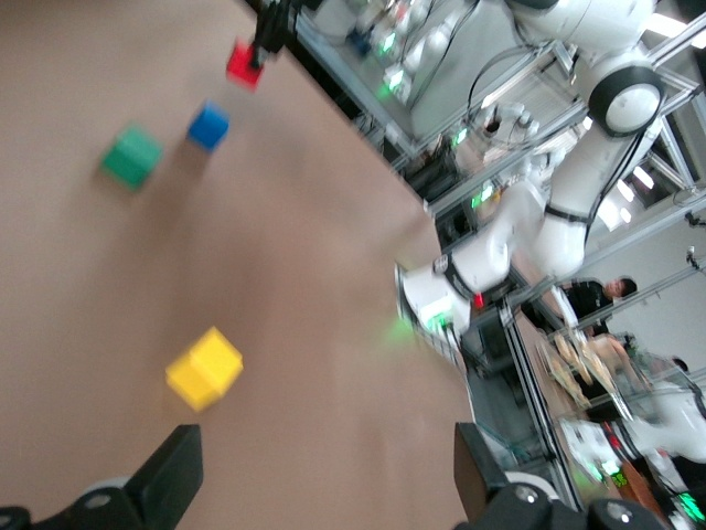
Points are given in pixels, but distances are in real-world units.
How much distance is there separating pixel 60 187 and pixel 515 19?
0.644m

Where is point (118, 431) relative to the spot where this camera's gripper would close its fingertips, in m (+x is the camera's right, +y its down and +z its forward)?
(-0.210, 0.087, 0.228)

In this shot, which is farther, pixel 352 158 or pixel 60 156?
pixel 352 158

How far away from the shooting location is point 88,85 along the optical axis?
0.611 metres

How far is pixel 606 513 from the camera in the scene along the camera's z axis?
0.095 metres

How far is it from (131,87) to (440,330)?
2.700 feet

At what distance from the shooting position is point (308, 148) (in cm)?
112.1

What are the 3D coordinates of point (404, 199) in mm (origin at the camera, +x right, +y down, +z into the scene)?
(174, -257, 1563)

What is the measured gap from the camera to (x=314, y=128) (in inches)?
49.04

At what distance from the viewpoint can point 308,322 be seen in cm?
70.4

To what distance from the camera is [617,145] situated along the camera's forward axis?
2.514 ft

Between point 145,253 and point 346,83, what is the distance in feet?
6.035

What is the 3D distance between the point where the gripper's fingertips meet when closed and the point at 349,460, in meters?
0.484

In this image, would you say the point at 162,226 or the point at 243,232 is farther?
the point at 243,232

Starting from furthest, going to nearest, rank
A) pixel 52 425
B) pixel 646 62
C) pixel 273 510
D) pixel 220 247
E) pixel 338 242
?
pixel 338 242 > pixel 646 62 > pixel 220 247 > pixel 273 510 > pixel 52 425

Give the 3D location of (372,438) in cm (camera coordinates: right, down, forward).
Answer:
(2.5, 26.4, 66.6)

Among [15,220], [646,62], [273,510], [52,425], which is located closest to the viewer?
[52,425]

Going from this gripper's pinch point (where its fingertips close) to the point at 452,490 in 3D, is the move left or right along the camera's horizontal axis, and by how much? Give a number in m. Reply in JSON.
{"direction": "right", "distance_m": 0.182}

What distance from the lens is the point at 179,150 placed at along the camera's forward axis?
692 millimetres

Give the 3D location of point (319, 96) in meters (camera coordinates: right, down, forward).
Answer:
(-0.126, -0.588, 1.448)

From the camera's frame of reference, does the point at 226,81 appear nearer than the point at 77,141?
No

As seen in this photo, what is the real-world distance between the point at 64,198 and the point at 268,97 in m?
0.731

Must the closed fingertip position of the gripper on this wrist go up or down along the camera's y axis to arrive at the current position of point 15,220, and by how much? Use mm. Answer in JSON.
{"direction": "up", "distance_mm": 112}

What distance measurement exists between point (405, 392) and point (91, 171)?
2.062 ft

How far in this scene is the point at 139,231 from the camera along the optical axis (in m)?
0.536

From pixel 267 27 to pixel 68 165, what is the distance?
1.248 ft

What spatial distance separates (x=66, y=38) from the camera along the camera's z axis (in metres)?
0.633
